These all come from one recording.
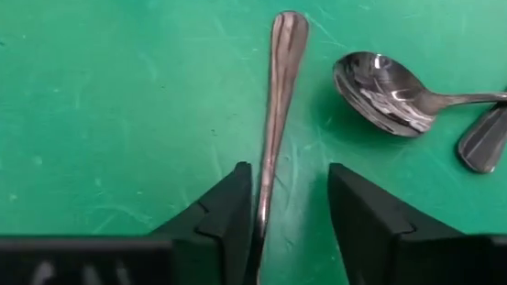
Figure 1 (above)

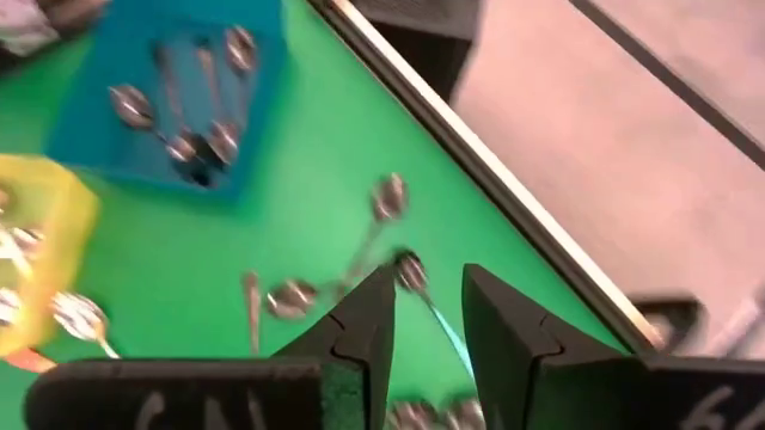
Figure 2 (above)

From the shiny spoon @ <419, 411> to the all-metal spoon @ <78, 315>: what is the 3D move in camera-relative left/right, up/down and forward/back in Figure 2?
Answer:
34.7 centimeters left, then 10.5 centimeters up, then 1.6 centimeters back
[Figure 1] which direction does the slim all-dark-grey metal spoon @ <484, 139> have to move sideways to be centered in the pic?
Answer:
left
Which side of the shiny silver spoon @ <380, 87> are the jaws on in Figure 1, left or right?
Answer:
left
